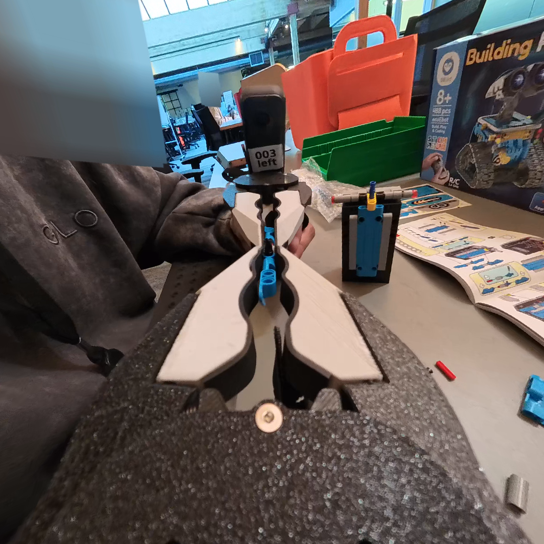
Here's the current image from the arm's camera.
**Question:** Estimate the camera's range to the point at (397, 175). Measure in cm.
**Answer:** Approx. 55.2 centimeters

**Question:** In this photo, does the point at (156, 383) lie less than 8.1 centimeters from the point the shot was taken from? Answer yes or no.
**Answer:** Yes

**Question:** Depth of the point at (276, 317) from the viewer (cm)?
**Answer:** Approx. 27.6 centimeters

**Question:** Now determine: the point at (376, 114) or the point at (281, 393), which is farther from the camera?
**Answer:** The point at (376, 114)

